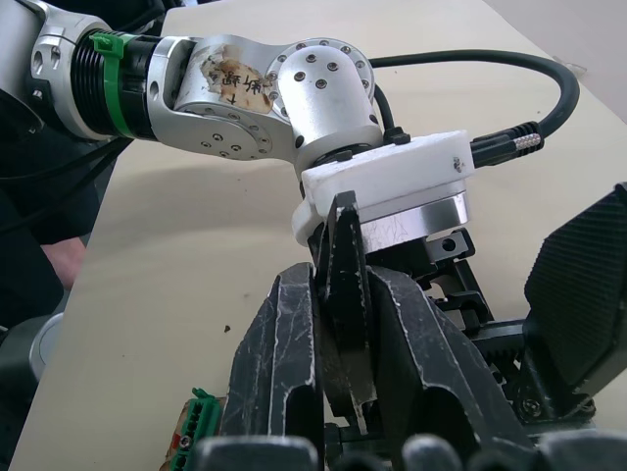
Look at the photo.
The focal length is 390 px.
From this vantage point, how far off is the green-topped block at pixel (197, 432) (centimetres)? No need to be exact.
15 centimetres.

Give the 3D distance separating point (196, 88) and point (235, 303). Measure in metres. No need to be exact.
0.11 metres.

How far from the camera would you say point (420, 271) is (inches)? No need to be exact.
5 inches.

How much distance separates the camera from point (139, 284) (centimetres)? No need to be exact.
23 centimetres.

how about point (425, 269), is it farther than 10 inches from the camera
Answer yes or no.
No.

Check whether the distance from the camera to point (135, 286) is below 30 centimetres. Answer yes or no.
Yes.

